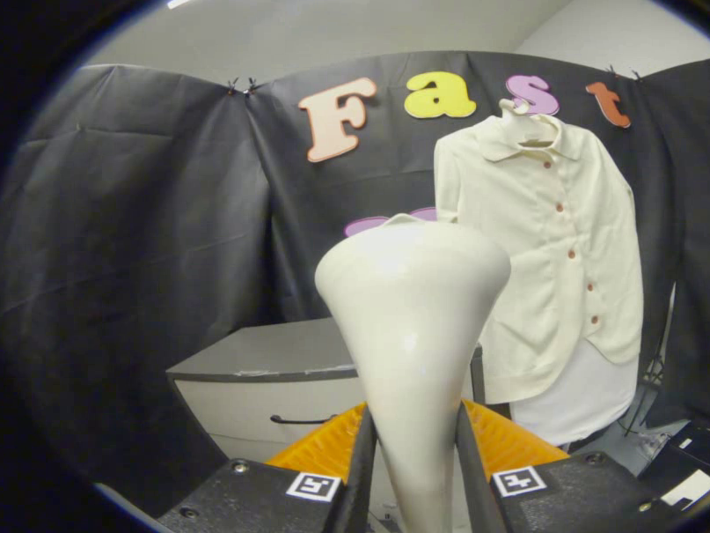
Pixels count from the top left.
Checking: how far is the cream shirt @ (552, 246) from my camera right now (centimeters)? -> 40.8 cm
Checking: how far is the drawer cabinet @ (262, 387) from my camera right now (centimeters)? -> 38.2 cm
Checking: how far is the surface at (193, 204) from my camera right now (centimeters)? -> 67.7 cm
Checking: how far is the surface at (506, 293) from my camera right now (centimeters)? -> 41.9 cm
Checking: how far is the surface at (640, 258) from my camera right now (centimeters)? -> 60.9 cm
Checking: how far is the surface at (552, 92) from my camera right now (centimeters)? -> 65.9 cm
